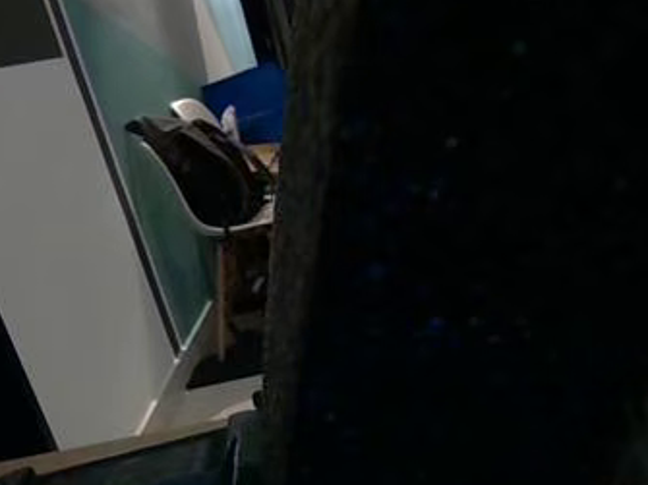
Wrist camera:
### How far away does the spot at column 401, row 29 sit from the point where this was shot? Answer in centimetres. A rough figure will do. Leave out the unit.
4

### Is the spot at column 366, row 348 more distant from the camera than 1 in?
Yes

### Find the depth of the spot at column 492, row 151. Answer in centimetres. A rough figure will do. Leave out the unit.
5

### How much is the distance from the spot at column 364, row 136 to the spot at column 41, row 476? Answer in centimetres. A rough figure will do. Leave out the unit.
43

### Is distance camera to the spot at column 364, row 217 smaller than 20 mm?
No

